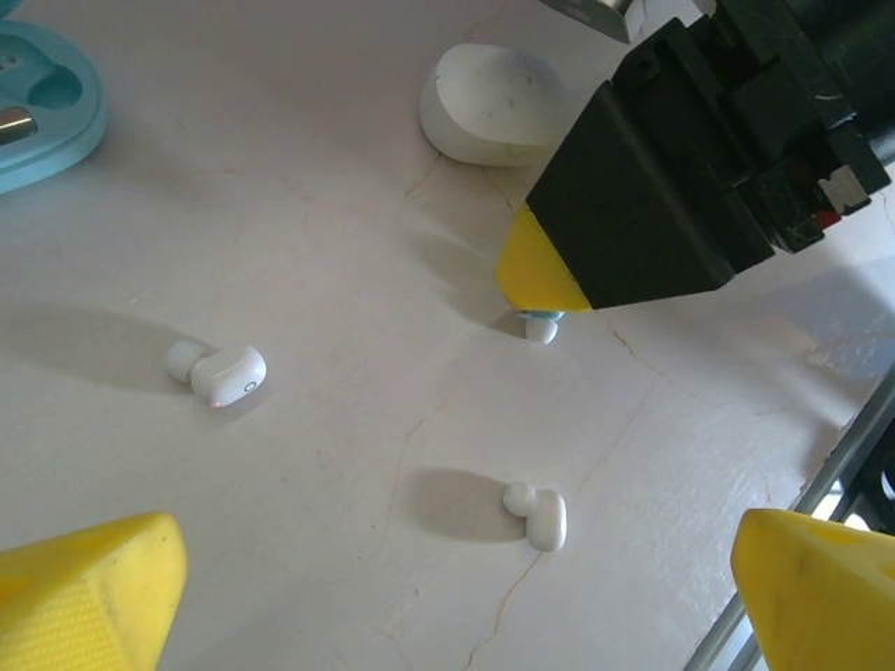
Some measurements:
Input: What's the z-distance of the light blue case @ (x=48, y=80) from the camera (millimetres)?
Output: approximately 152 millimetres
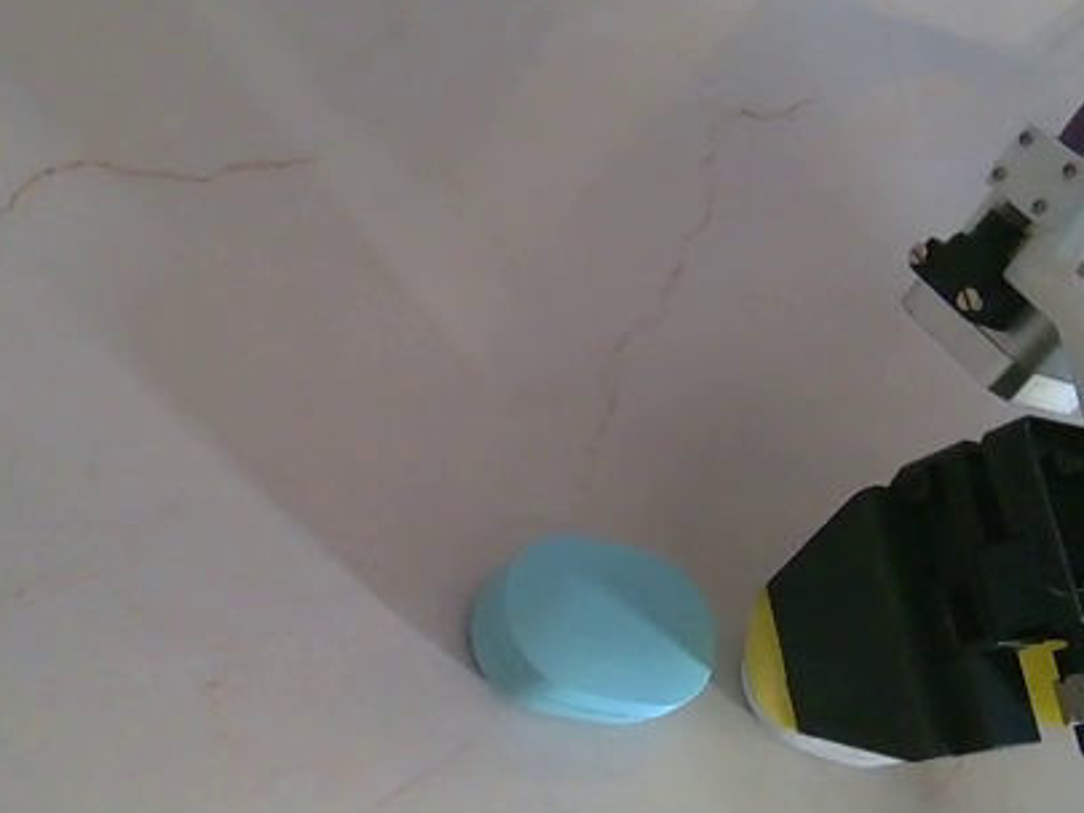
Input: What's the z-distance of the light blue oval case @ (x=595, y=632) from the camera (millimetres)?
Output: approximately 243 millimetres
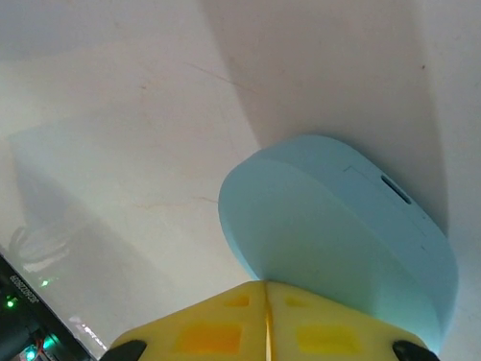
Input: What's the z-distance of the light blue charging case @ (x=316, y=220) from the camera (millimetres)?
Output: approximately 76 millimetres
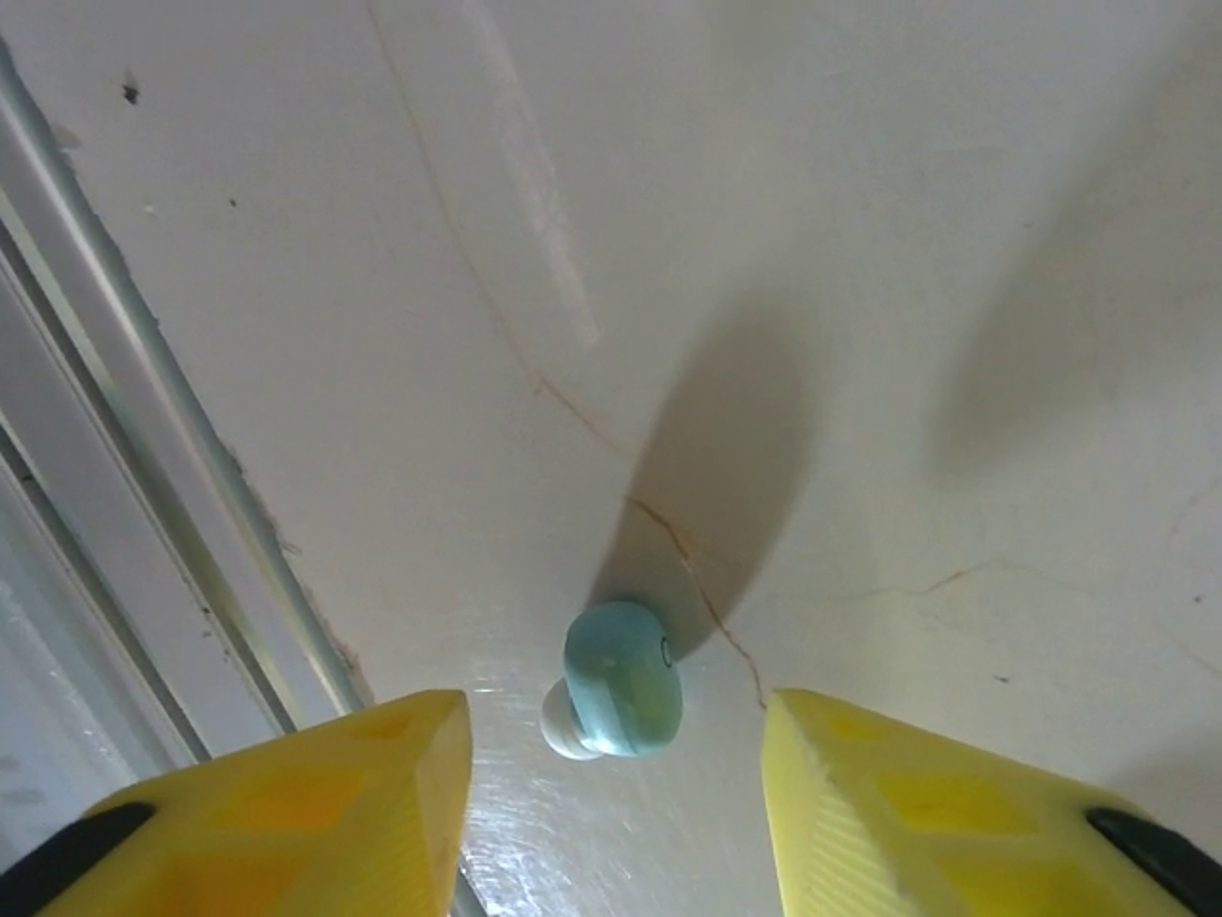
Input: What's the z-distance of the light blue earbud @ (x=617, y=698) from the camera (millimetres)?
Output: approximately 96 millimetres
